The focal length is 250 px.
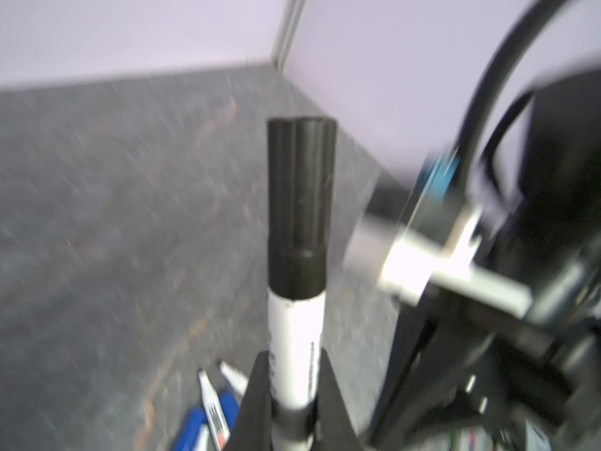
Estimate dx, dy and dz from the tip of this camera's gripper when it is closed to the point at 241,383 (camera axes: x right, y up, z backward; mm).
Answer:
(-54, -100, -162)

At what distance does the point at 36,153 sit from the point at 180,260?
21.8 centimetres

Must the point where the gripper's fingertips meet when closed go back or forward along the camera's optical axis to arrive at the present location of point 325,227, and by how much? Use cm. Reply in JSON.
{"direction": "back", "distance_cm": 4.4}

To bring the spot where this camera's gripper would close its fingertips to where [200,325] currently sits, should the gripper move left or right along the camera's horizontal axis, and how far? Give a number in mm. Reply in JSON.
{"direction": "left", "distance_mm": 103}

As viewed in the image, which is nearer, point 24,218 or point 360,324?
point 24,218

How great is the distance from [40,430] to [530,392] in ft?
1.081

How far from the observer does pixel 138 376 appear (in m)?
0.227

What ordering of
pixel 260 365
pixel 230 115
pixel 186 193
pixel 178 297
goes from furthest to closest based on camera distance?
pixel 230 115, pixel 186 193, pixel 178 297, pixel 260 365

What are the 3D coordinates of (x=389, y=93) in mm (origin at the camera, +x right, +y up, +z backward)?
(214, 301, -630)

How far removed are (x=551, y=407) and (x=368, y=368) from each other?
0.701 feet

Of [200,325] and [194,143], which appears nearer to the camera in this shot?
[200,325]

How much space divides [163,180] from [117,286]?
0.489 feet

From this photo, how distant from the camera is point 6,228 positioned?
24.0cm

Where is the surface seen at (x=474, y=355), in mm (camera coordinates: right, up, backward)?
(86, -60, -133)

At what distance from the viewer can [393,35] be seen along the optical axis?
57.5 centimetres

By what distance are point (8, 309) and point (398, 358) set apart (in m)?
0.322

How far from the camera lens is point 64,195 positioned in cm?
28.1

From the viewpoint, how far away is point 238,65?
60.5 centimetres

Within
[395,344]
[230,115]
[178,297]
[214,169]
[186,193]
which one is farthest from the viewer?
[230,115]

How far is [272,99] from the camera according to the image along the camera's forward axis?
1.907 ft

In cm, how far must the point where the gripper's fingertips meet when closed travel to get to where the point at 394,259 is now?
5.7

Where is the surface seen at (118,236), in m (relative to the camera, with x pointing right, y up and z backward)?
(-0.211, -0.012, -0.281)

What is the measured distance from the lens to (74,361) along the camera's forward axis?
213 millimetres

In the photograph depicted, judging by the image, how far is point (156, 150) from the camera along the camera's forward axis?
36.8cm

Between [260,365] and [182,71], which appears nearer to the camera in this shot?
[260,365]

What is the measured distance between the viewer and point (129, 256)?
277 millimetres

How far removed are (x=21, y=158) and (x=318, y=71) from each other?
647 mm
